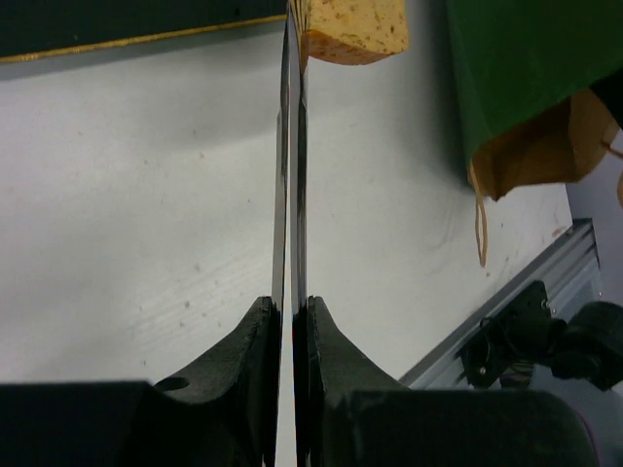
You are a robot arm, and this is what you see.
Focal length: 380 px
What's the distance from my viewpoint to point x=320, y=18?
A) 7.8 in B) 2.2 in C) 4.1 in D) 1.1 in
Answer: A
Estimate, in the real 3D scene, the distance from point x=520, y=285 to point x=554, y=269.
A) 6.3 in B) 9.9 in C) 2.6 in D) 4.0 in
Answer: D
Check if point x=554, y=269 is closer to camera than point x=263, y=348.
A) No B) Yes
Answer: A
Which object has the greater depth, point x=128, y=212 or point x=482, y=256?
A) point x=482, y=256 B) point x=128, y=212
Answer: A
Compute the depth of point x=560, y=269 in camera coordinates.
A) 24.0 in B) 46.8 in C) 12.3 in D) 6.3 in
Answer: A
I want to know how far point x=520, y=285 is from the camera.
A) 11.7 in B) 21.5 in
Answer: B
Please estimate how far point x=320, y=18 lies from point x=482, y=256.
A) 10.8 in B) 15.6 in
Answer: B
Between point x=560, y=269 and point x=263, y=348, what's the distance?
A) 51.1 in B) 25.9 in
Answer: B
